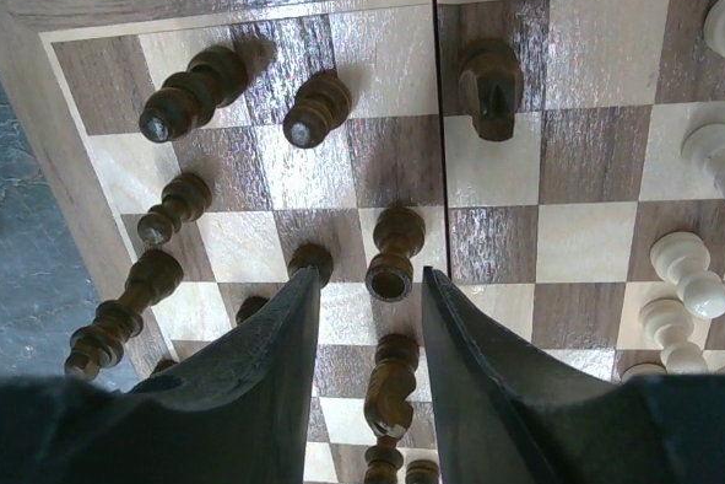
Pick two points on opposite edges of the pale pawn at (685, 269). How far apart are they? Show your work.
Physical size ≈ 2.8 cm
Edge pixels: (668, 234), (710, 318)
Size in the image = sqrt((710 - 668)^2 + (318 - 234)^2) = 94 px
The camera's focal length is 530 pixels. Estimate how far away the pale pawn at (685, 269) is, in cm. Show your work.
Distance from the camera = focal length * physical size / size in the image = 530 * 2.8 / 94 = 15.8 cm
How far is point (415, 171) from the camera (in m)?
0.165
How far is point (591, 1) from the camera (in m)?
0.134
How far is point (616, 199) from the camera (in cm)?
16.1
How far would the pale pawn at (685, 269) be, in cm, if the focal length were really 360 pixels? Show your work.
Distance from the camera = focal length * physical size / size in the image = 360 * 2.8 / 94 = 10.7 cm
